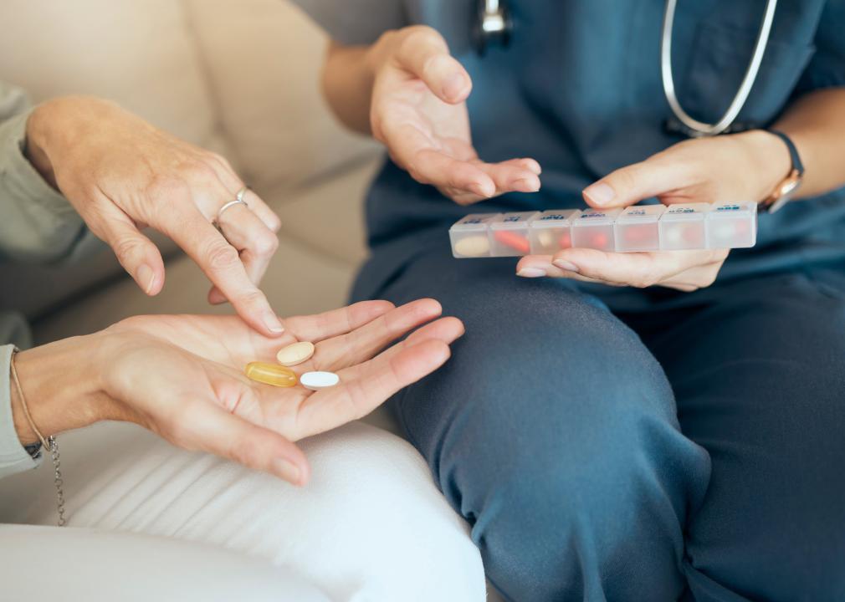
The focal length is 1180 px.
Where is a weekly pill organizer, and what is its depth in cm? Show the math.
Location: (606, 230)
Opposite edges: (448, 235), (755, 225)
Size in pixels = sqrt((755 - 448)**2 + (235 - 225)**2) = 307 px
Physical size ~ 15.2 cm
Depth = focal length * physical size / size in pixels = 1180 * 15.2 / 307 = 58.4 cm
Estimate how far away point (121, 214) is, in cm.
61.3
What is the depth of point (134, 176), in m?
0.611
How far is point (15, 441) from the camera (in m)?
0.557
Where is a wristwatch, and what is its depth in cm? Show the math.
Location: (787, 181)
Opposite edges: (772, 212), (792, 142)
Size in pixels = sqrt((792 - 772)**2 + (212 - 142)**2) = 73 px
Physical size ~ 4.0 cm
Depth = focal length * physical size / size in pixels = 1180 * 4.0 / 73 = 64.7 cm
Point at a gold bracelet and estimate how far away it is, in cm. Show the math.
Location: (46, 441)
Opposite edges: (12, 350), (66, 521)
Size in pixels = sqrt((66 - 12)**2 + (521 - 350)**2) = 179 px
Physical size ~ 8.9 cm
Depth = focal length * physical size / size in pixels = 1180 * 8.9 / 179 = 58.7 cm
